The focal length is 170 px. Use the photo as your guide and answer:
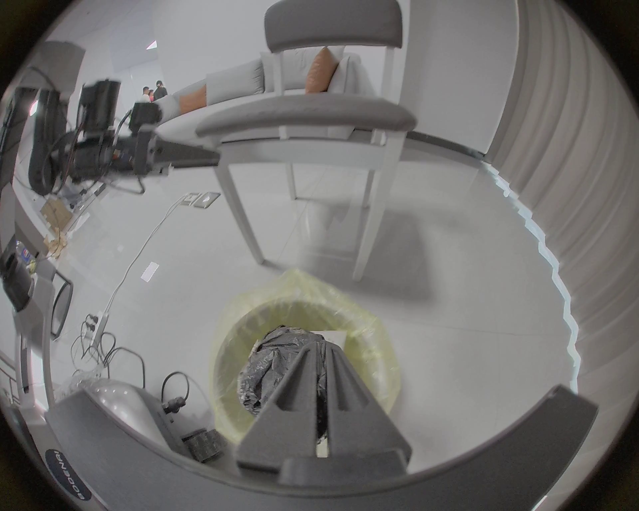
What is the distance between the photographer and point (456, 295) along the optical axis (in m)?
0.474

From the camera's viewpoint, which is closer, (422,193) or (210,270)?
(210,270)

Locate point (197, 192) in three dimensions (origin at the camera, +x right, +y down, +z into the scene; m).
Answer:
(-0.763, -0.399, 0.908)

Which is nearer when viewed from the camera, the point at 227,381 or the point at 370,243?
the point at 227,381

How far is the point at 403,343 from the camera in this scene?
0.406 m

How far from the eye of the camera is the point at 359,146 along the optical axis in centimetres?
23.1

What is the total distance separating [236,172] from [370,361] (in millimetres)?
1253

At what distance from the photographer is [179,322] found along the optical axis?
0.447m

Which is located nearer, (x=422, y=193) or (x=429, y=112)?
(x=422, y=193)

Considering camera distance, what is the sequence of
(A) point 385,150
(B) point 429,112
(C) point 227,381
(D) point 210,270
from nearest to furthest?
1. (C) point 227,381
2. (A) point 385,150
3. (D) point 210,270
4. (B) point 429,112

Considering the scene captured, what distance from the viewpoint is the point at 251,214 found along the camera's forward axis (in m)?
0.745

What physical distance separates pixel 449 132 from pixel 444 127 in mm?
73

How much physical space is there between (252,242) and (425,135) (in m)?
1.891

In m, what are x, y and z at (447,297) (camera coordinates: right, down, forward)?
(0.416, 0.135, 0.474)

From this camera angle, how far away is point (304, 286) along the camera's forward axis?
26.6cm

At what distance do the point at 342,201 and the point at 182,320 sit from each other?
79.1cm

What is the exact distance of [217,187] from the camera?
0.923 m

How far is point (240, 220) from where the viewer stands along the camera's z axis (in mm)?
427

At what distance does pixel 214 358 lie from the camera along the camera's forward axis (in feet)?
0.637

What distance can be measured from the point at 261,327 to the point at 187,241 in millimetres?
684

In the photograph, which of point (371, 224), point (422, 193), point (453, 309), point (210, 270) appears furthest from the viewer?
point (422, 193)

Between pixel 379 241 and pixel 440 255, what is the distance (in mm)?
245

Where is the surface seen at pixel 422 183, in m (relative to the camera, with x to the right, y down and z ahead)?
(0.604, -0.426, 0.880)
